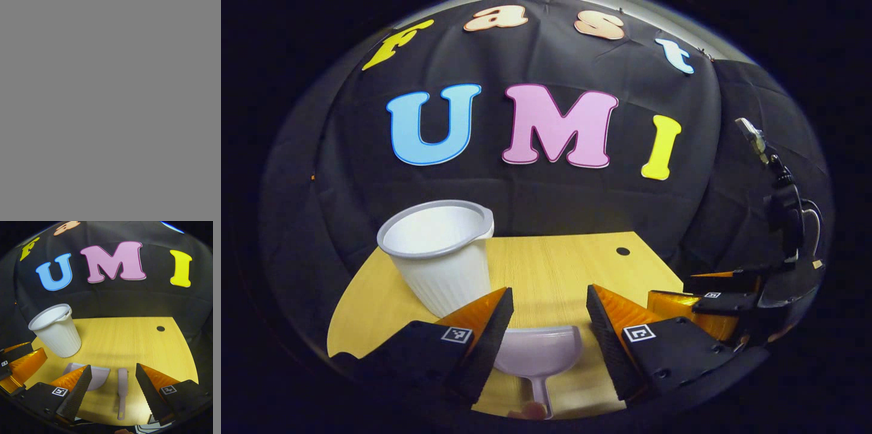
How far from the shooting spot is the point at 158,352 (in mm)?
393

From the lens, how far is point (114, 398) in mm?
260

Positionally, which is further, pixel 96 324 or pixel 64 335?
pixel 96 324

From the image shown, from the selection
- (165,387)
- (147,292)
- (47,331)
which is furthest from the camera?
(147,292)

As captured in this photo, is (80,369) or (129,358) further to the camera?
(129,358)

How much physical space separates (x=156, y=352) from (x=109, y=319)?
0.394m

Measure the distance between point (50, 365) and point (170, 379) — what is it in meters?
0.541

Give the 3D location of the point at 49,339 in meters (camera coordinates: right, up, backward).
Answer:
(-0.224, -0.052, -0.317)

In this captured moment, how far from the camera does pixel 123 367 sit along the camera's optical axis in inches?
14.49

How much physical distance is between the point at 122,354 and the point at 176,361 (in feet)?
0.903

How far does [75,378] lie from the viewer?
9.8 centimetres

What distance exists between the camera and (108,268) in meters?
0.360

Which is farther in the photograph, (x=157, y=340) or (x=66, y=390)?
(x=157, y=340)

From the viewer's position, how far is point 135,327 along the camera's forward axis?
0.560 m

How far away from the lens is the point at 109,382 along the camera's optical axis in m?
0.320

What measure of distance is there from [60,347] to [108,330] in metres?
0.305

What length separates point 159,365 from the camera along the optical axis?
0.339 metres

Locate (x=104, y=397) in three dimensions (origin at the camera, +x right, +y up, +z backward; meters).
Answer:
(-0.013, -0.306, -0.266)

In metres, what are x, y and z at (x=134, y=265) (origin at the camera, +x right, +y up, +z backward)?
(0.120, 0.318, -0.327)

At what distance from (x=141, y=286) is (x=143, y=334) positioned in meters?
0.296

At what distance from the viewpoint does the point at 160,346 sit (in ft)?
1.371

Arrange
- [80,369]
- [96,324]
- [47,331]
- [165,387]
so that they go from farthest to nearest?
[96,324] → [47,331] → [80,369] → [165,387]

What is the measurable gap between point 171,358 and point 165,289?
40.1 centimetres
